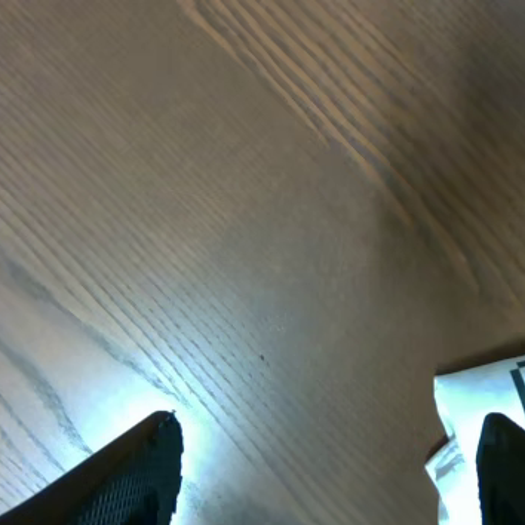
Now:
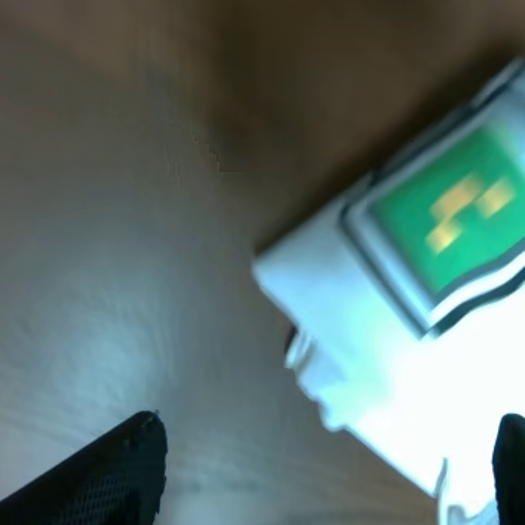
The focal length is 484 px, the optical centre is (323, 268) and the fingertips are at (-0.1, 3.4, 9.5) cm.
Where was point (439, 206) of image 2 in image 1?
out of view
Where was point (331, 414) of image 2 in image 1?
[446, 517]
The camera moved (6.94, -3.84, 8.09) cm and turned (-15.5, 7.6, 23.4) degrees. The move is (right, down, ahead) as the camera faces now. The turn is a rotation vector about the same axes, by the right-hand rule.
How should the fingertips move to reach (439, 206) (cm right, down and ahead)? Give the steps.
Same point in image 1: out of view, so can't triangulate
Depth by eye ≈ 21.2 cm
Right of the camera = (x - centre x) × depth / focal length = (439 - 323) × 21.2 / 484 = 5.1 cm
Down from the camera = (y - centre y) × depth / focal length = (206 - 268) × 21.2 / 484 = -2.7 cm
Offset = (right, down, depth) - fingertips = (5.1, -2.7, 21.2) - (-0.1, 3.4, 9.5) = (5.2, -6.1, 11.7) cm
If I closed now, would that point be between the fingertips? no
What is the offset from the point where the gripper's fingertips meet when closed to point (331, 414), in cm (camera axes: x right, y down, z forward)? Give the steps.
Same point in image 1: (446, 517)
Lens distortion: small
Without the rotation = (446, 517) rotated by (15.5, -7.6, -23.4) degrees = (428, 319)
Shift in x = 428 - 331 = 97 px
Pixels from centre = 428 - 323 = 105 px
Depth = (focal length × move right - pixels from centre × move ahead) / shift = (484 × 6.94 - 105 × 8.09) / 97 = (3358.96 - 849.45) / 97 = 2509.51 / 97 = 25.9 cm
Right of the camera = (x - centre x) × depth / focal length = (331 - 323) × 25.9 / 484 = 0.4 cm
Down from the camera = (y - centre y) × depth / focal length = (414 - 268) × 25.9 / 484 = 7.8 cm
Offset = (right, down, depth) - fingertips = (0.4, 7.8, 25.9) - (-0.1, 3.4, 9.5) = (0.5, 4.4, 16.4) cm
If I closed now, would that point be between the fingertips? no
